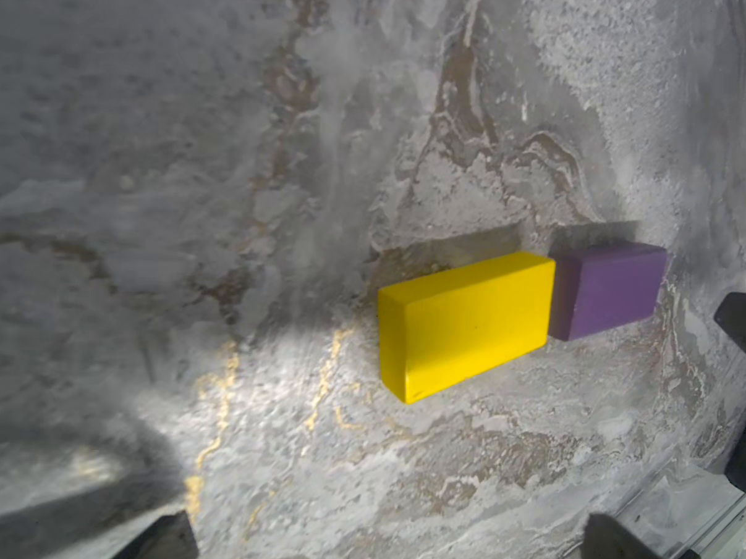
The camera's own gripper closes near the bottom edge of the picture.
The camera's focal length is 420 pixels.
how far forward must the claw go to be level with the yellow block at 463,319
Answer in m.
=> 0.043 m from the fingertips.
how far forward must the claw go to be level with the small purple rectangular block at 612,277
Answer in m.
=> 0.082 m from the fingertips.
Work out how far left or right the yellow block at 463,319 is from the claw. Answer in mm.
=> Should be 22 mm to the right.
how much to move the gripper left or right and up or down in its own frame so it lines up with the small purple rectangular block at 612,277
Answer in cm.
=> The gripper should go 8.5 cm to the right and 2.7 cm up.
